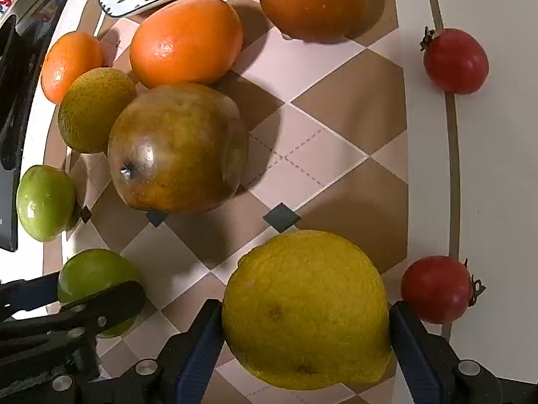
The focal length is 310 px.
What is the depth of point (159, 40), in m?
0.114
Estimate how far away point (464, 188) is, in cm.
12.3
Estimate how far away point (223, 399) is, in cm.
15.5
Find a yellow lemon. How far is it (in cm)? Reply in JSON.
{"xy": [303, 312], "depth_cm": 9.2}
